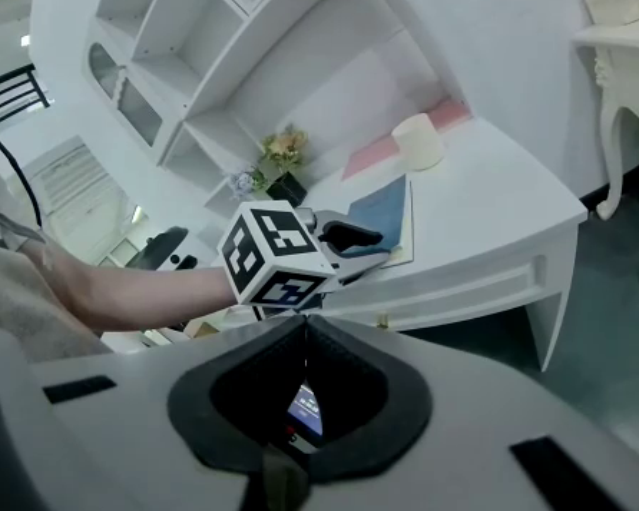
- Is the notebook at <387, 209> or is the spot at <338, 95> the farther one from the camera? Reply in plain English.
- Of the two, the notebook at <387, 209> and the spot at <338, 95>, the farther is the spot at <338, 95>.
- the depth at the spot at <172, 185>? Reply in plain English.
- Seen from the camera, the spot at <172, 185> lies at a depth of 1132 millimeters.
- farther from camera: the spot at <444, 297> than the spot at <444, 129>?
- nope
